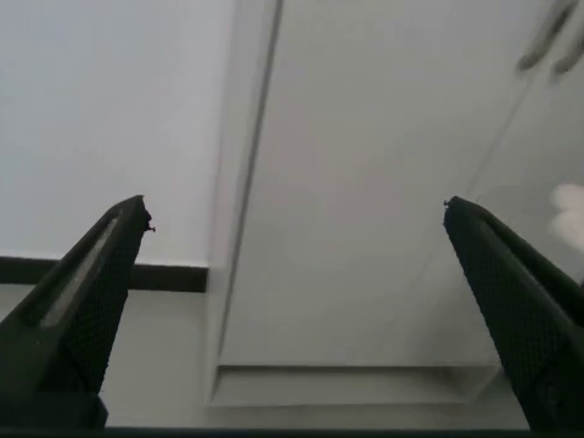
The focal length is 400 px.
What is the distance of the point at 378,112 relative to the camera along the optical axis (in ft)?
0.903

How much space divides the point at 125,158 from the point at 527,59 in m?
0.454

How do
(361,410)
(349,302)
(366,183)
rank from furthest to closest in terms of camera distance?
(361,410) > (349,302) > (366,183)

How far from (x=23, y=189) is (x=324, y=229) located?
44.4 centimetres

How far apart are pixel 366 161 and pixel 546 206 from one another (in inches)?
8.13

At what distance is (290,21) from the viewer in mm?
222

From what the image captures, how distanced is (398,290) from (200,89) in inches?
12.96

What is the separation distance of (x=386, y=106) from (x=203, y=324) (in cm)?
46.5

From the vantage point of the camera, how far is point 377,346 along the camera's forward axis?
458mm

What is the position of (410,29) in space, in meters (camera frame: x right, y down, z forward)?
(0.072, -0.116, 0.248)

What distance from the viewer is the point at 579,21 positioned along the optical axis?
284mm

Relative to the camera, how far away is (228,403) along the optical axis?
52.3cm

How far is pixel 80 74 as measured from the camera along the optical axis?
1.503 ft

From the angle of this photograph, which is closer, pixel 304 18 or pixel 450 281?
pixel 304 18

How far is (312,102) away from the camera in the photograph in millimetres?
255

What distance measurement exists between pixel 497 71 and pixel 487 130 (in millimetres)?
46

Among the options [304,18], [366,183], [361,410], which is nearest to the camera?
[304,18]

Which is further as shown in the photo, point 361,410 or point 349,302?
point 361,410

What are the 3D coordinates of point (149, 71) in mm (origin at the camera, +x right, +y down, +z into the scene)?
(-171, -177, 467)

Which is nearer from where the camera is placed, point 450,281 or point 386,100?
point 386,100

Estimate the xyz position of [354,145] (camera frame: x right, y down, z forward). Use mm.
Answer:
(44, -52, 284)

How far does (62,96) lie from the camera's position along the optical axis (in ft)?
1.533

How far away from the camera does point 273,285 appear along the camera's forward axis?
348mm
